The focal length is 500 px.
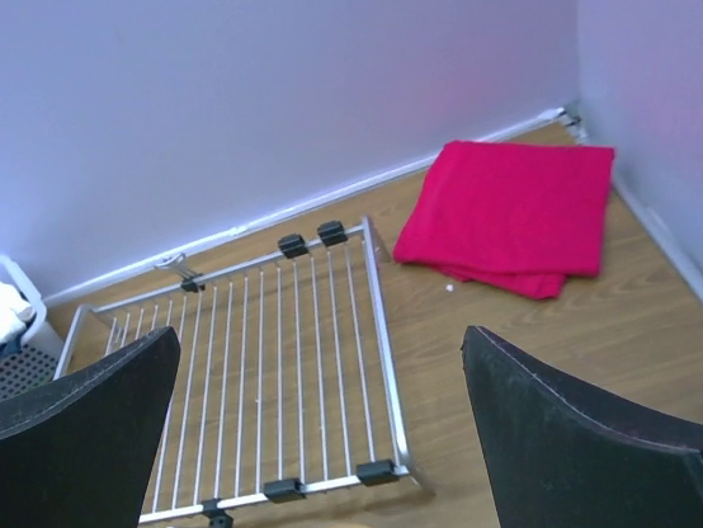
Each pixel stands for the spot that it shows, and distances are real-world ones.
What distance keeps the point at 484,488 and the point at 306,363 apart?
0.806 ft

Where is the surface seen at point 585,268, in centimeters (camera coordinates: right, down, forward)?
(25.0, 0.5, 53.7)

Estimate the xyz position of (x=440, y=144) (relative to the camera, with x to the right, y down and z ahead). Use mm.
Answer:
(136, -182, 766)

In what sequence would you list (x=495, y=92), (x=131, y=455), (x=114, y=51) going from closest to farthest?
1. (x=131, y=455)
2. (x=114, y=51)
3. (x=495, y=92)

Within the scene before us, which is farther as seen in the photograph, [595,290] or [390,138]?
[390,138]

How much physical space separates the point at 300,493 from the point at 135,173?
0.530 metres

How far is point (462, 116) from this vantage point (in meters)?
0.737

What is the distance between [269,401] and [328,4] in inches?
18.89

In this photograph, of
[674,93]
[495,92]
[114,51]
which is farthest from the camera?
[495,92]

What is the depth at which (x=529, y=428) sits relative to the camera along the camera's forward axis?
97 mm

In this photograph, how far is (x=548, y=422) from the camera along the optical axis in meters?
0.088

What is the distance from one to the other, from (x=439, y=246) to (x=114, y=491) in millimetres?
538

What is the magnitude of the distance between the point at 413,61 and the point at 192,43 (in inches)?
11.17

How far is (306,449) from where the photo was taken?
531mm

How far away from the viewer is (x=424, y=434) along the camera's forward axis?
0.499 metres

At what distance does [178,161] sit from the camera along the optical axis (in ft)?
2.385

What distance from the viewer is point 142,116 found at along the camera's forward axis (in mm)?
669

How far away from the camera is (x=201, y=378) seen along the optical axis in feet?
2.097

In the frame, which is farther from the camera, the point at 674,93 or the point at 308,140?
the point at 308,140

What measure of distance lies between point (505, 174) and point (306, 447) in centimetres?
42.1

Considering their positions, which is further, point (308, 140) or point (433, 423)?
point (308, 140)

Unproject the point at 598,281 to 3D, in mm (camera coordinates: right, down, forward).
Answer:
(267, 19, 543)

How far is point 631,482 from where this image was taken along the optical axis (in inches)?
2.50
